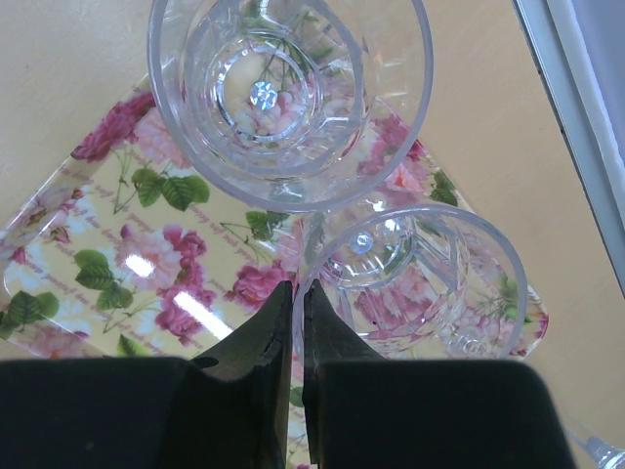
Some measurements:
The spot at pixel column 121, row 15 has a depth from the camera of 171mm.
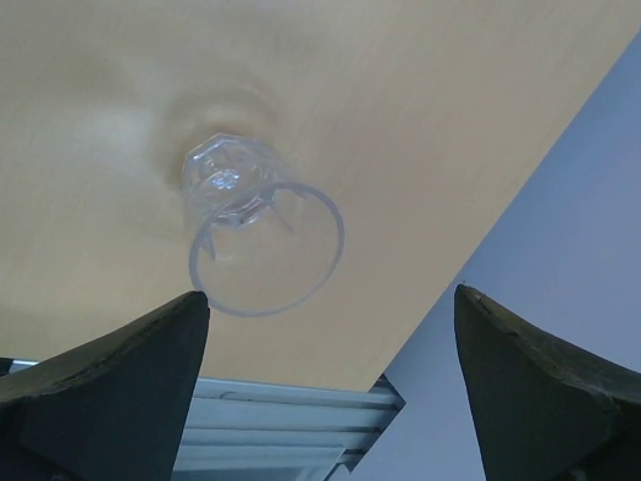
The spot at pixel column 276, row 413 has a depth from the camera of 384mm.
